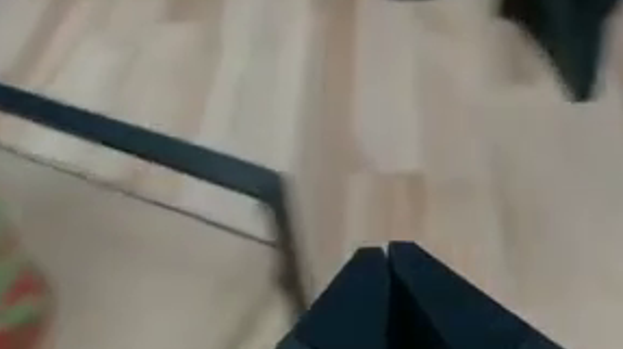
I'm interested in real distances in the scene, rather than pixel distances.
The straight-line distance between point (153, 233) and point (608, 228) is 10.8 inches.
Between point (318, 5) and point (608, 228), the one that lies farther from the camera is point (318, 5).
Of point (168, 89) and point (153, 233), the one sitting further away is point (168, 89).
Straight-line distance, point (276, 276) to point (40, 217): 3.5 inches.
